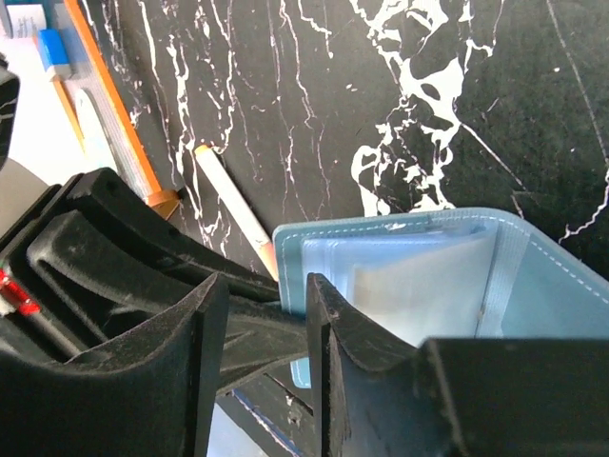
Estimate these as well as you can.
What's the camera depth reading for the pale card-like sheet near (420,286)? 163 mm
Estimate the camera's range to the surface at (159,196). 371 mm
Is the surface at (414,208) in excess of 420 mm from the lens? no
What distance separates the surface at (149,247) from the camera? 164 mm
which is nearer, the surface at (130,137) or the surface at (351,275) the surface at (351,275)
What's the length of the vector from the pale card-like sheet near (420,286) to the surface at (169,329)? 105 mm
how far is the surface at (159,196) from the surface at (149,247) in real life 222 mm
